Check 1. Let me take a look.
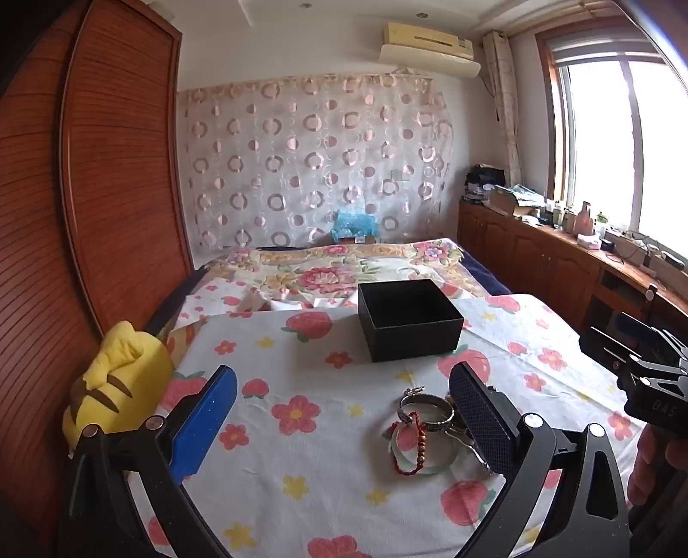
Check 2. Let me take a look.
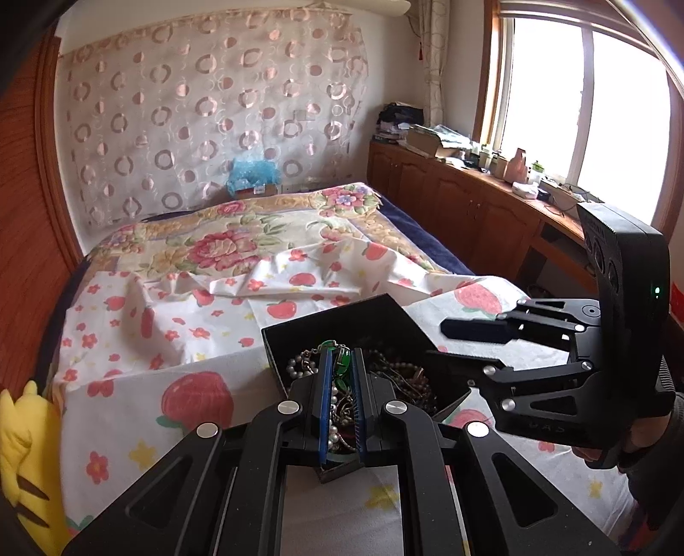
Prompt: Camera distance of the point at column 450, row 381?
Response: 0.20 metres

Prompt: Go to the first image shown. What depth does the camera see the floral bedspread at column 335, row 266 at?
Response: 1.36 metres

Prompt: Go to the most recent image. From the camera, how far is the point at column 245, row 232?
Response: 1.01 metres

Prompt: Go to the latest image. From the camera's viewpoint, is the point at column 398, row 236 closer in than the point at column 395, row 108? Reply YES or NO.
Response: YES

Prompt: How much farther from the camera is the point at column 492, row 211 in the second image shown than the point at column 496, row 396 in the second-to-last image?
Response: 1.13 metres

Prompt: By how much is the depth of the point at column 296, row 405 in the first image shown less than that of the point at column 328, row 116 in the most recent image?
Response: 1.38 metres

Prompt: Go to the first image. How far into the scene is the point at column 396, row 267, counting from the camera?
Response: 1.34 metres

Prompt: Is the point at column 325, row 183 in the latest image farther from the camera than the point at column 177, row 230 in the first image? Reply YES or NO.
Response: YES

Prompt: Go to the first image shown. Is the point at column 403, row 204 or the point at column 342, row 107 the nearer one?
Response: the point at column 342, row 107

